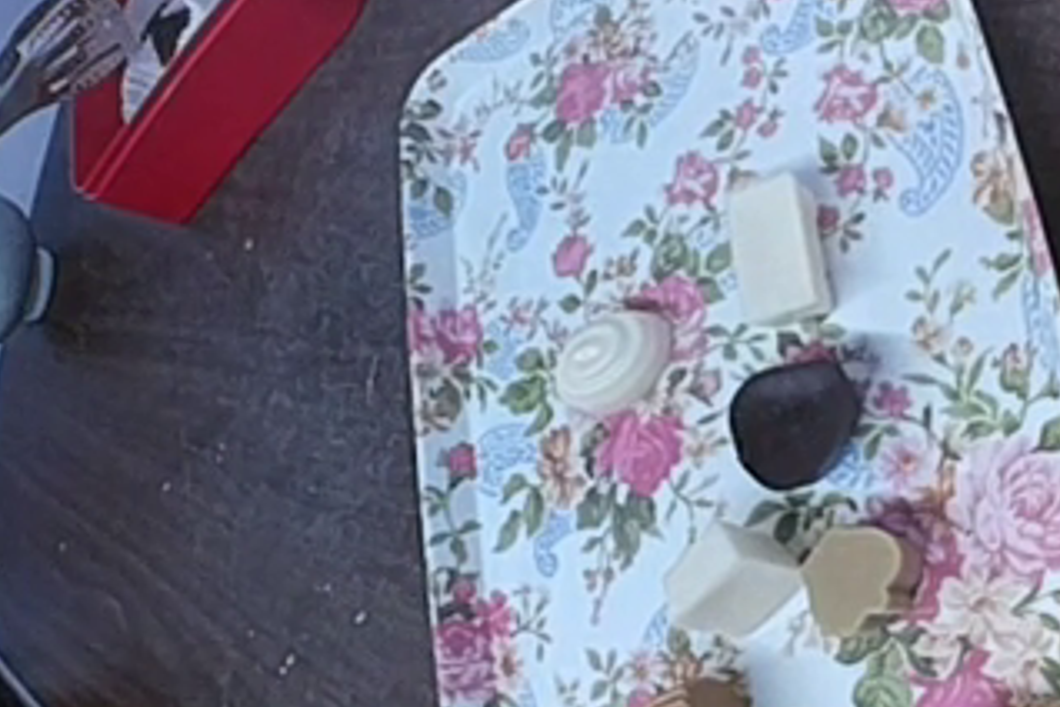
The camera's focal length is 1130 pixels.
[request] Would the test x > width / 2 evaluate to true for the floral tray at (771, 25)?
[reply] Yes.
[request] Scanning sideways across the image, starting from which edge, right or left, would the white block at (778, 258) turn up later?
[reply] Left.
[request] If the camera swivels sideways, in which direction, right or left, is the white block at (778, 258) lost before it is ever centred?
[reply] Left.
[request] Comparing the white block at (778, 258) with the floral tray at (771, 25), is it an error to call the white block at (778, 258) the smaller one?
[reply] No.
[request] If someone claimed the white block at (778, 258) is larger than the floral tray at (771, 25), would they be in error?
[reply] Yes.
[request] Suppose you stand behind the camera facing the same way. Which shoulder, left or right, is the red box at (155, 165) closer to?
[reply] Left.
